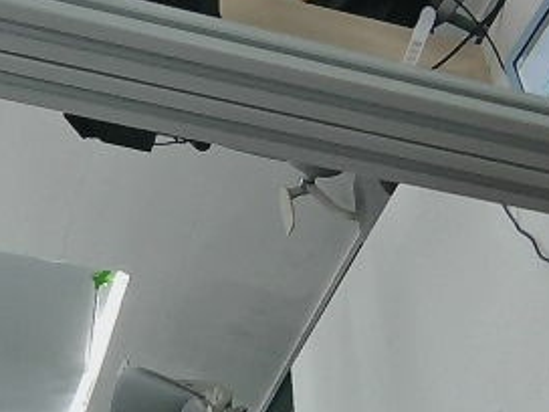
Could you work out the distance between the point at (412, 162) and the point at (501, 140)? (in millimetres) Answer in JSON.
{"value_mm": 49}

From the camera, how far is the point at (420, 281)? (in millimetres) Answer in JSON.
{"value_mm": 1414}

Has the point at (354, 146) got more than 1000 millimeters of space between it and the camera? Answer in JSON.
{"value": false}

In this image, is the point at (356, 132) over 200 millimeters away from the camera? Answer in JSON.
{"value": true}

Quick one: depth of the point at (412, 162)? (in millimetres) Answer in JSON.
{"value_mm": 523}

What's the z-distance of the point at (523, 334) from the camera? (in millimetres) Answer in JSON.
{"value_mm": 1128}

